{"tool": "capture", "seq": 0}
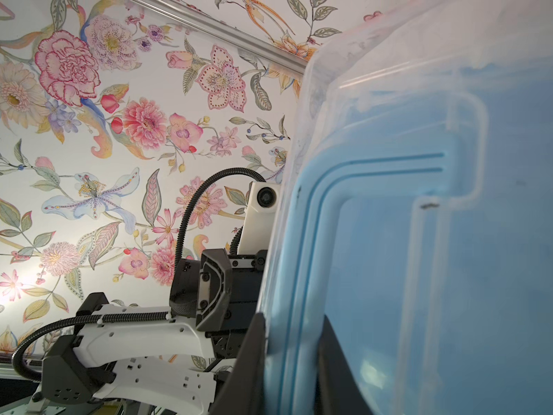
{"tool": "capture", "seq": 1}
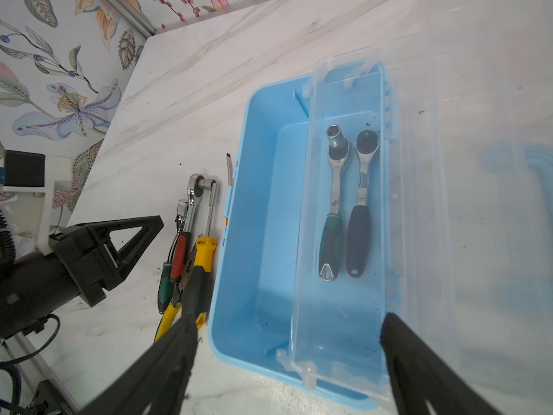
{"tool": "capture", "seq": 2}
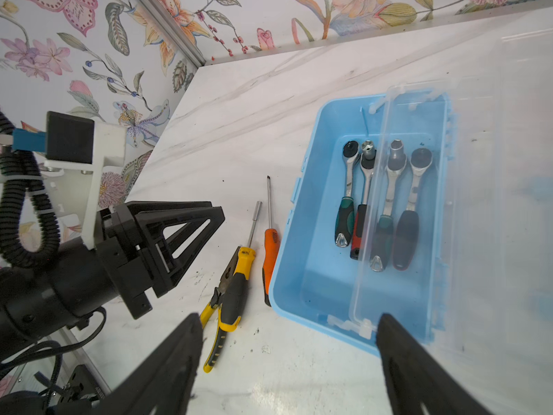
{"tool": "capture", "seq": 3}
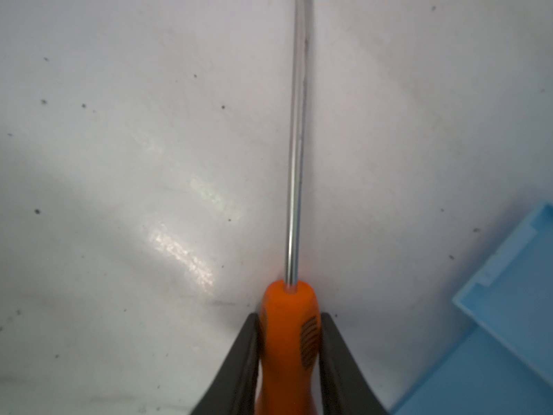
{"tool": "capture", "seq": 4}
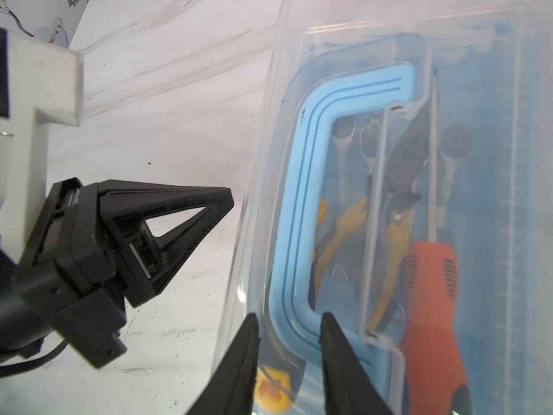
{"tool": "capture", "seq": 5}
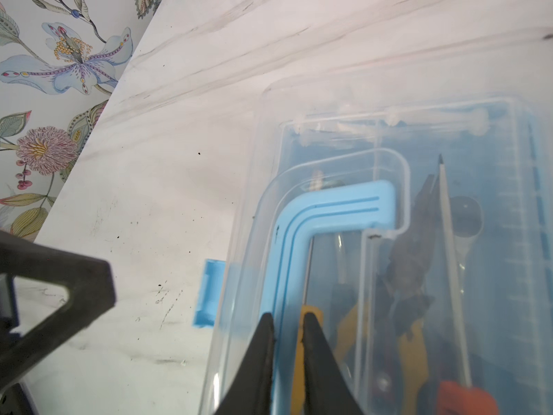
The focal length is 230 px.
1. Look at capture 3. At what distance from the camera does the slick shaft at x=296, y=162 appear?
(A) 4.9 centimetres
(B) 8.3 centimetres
B
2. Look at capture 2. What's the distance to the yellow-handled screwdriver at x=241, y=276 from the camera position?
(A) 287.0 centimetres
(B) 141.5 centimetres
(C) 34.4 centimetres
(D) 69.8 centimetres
C
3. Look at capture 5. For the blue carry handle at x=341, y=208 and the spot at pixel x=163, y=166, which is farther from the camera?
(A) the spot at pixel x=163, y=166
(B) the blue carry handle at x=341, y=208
A
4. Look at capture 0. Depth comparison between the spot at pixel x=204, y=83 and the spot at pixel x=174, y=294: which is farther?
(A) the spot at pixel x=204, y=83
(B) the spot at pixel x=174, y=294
A
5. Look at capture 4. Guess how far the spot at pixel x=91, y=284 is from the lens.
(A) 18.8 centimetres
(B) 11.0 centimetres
B
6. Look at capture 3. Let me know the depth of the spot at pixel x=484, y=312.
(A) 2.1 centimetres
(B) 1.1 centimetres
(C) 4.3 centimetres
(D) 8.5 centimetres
D
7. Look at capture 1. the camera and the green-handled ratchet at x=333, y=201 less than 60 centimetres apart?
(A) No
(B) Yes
B
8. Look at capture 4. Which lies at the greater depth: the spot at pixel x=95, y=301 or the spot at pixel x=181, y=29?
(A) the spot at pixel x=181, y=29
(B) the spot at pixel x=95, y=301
A
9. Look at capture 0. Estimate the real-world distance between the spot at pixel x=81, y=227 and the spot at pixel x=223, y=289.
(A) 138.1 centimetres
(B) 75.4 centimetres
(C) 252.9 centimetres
B
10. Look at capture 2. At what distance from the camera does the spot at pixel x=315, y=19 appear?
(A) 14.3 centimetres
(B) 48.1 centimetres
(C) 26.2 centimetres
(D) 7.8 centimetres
B
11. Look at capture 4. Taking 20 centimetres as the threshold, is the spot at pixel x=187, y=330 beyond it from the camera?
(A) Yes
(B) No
A
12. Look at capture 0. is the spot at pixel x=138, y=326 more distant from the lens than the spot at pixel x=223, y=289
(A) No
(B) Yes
B
